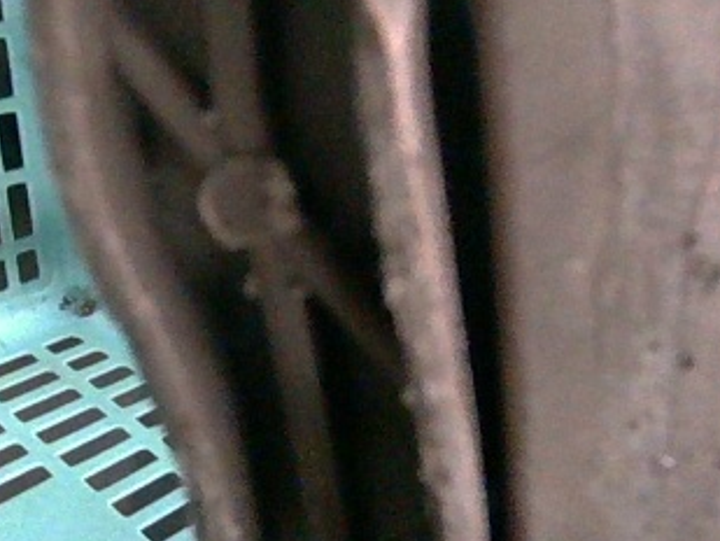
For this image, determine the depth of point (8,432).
29.5 cm
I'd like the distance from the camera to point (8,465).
28.2 cm
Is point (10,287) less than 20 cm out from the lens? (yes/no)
no
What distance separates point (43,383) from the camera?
31.9 cm
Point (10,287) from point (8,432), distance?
6.4 cm
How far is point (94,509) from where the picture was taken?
26.7 cm
